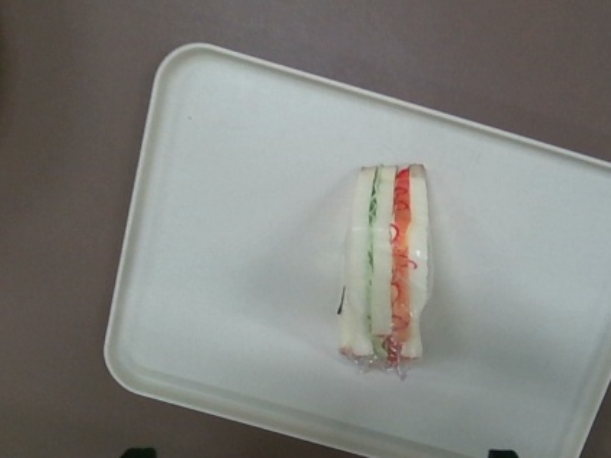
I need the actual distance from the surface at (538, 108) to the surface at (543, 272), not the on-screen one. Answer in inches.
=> Close to 4.6 in.
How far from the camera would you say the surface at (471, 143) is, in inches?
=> Depth: 15.4 in.
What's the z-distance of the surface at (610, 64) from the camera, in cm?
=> 37.1 cm.
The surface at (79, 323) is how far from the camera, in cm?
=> Somewhere near 45.1 cm.
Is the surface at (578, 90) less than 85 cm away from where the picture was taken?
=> yes
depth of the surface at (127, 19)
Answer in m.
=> It's roughly 0.415 m from the lens.
